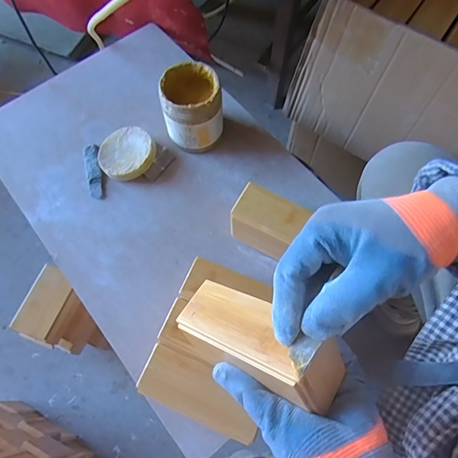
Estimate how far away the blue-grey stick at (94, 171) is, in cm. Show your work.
Edges: (90, 144), (97, 199)
True span: about 8.2 cm
Span in the image = sqrt((97 - 90)^2 + (199 - 144)^2) = 55 px
Focal length: about 390 px
Depth = focal length * true span / span in the image = 390 * 8.2 / 55 = 58.1 cm
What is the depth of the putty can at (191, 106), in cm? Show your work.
Edges: (191, 61), (191, 152)
True span: about 12.9 cm
Span in the image = 152 - 61 = 91 px
Depth = focal length * true span / span in the image = 390 * 12.9 / 91 = 55.3 cm
